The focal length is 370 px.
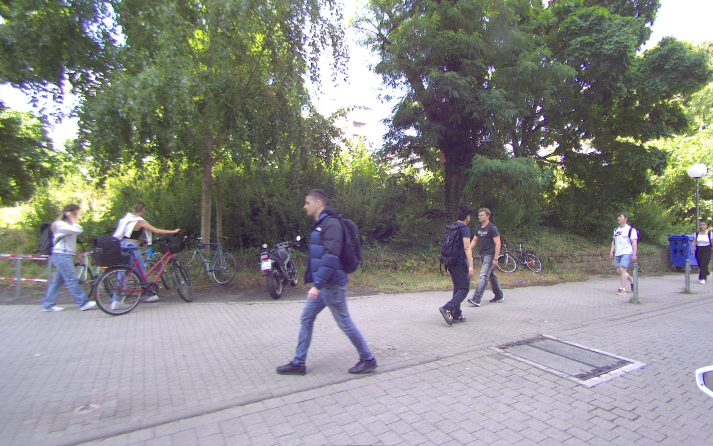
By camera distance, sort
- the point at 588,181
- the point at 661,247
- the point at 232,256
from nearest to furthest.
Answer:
the point at 232,256 → the point at 661,247 → the point at 588,181

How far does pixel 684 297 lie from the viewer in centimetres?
792

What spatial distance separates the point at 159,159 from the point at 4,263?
502 cm

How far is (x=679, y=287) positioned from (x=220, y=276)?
11.1 meters

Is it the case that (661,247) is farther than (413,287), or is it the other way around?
(661,247)

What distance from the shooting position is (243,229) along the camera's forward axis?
33.3ft

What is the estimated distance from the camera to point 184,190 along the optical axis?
989 centimetres

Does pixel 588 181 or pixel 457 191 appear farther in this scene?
pixel 588 181

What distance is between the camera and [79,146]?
19.8ft

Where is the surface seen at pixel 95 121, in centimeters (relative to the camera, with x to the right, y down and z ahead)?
(-421, -160, 584)

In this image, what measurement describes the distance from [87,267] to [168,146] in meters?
2.38

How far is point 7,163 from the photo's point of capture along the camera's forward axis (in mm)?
12291

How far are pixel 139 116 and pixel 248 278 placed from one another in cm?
414

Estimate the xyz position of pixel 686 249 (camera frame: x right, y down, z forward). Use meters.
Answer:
(10.03, 0.71, 11.22)

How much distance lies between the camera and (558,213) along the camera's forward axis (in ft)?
45.2

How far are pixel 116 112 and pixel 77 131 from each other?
3.06 ft

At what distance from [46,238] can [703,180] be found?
2657cm

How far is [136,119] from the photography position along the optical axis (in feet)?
17.2

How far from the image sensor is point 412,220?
10566mm

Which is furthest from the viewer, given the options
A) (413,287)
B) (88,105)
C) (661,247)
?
(661,247)

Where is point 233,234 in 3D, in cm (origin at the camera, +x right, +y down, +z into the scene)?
(-350, 24, 1019)

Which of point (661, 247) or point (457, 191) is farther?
point (661, 247)

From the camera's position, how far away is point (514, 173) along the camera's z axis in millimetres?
9503
